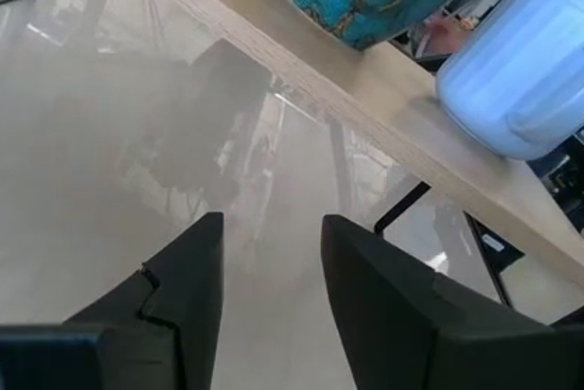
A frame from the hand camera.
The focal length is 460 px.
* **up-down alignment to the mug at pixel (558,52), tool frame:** up: 2.3 cm
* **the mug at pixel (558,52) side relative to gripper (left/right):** right
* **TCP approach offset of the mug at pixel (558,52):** 15.5 cm
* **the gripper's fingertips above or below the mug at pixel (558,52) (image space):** below
